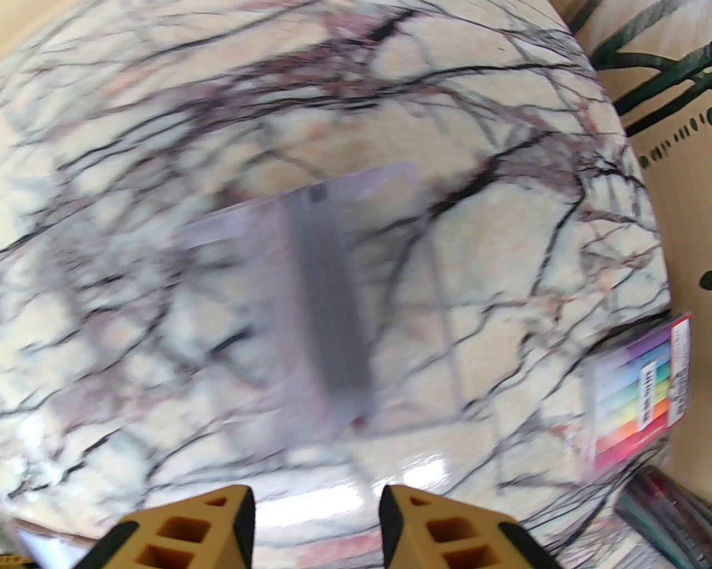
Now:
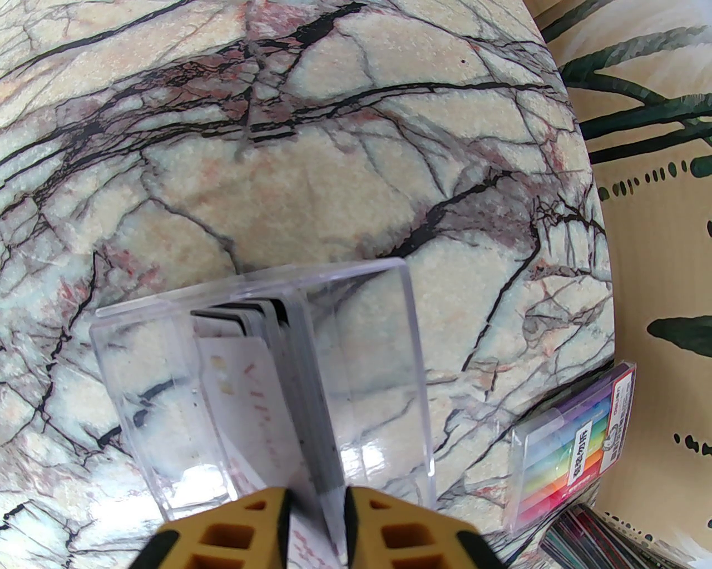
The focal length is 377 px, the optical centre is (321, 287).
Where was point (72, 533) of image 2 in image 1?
[155, 464]
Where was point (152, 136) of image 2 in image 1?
[266, 108]
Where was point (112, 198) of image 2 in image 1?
[234, 151]
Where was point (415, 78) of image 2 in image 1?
[465, 63]
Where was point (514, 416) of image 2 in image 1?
[583, 348]
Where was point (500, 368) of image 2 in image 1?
[564, 298]
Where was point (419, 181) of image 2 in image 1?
[477, 138]
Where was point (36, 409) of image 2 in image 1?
[148, 329]
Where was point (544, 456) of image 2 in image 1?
[615, 391]
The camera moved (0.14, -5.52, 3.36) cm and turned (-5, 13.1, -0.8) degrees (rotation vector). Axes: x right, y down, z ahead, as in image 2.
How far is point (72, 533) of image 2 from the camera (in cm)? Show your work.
Match in image 1: (155, 464)
Lens distortion: too large to triangulate
Depth ~ 14.2 cm
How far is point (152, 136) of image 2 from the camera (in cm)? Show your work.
Match in image 1: (266, 108)
Lens distortion: too large to triangulate
Depth ~ 14.4 cm
